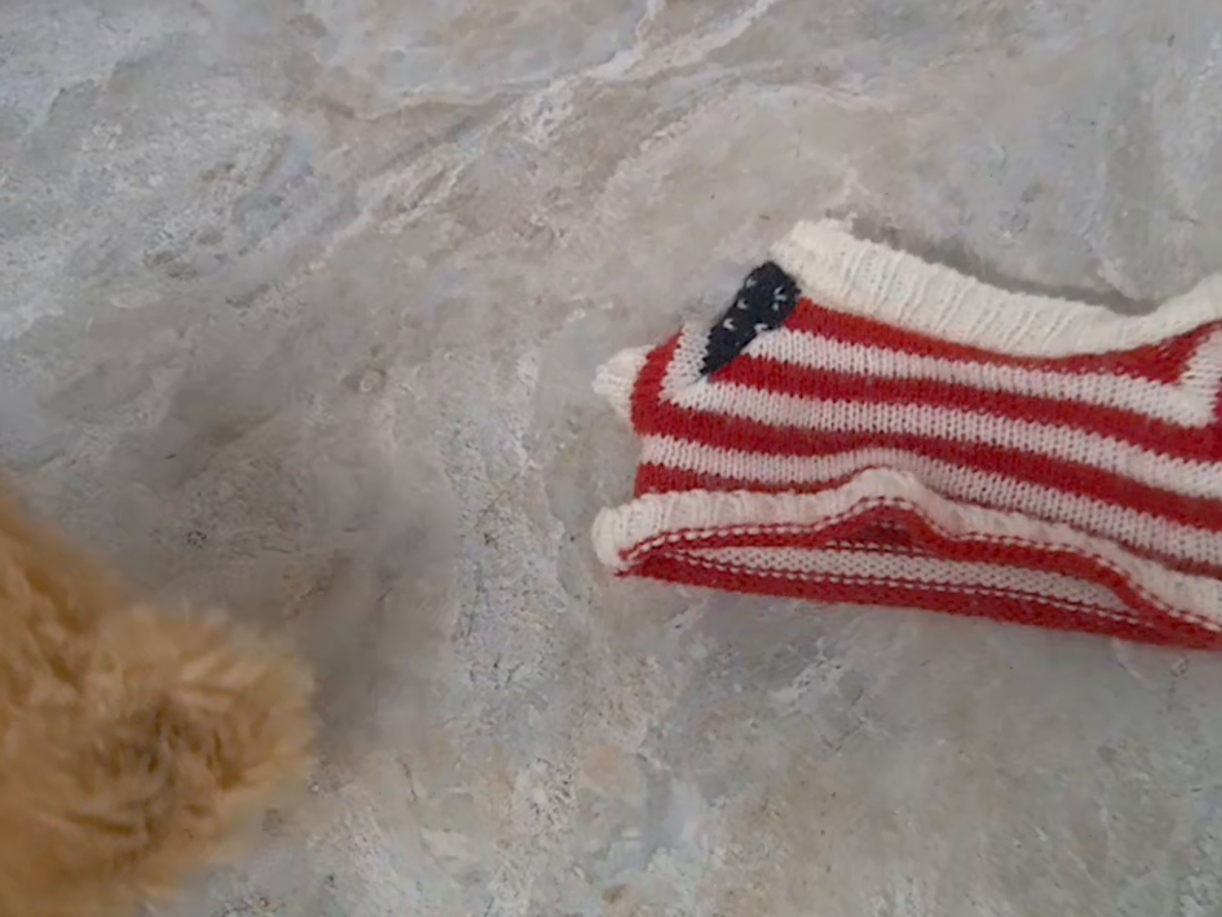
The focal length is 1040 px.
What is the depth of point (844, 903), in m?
0.250
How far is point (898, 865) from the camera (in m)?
0.251
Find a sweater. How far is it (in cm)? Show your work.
Location: (978, 459)
Edge pixels: (968, 616), (1017, 291)
Size in the image = sqrt((1017 - 968)^2 + (616 - 291)^2) = 329 px
Actual size: about 8.1 cm
Distance = focal length * actual size / size in the image = 1040 * 8.1 / 329 = 25.6 cm
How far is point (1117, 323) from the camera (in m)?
0.255
